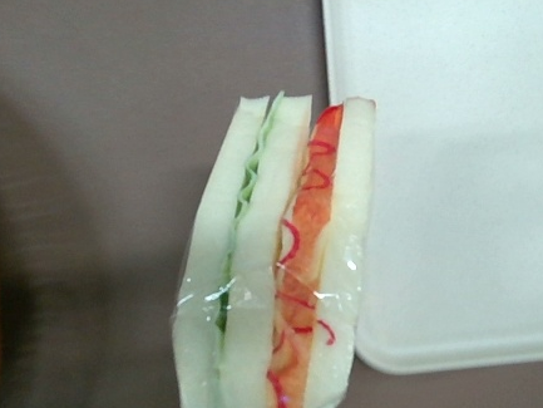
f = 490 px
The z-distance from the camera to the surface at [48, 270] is 29.5 centimeters.
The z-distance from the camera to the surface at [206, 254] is 12.8 centimeters.
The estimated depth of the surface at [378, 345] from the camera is 29.1 centimeters.
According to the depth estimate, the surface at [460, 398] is 29.5 centimeters from the camera.
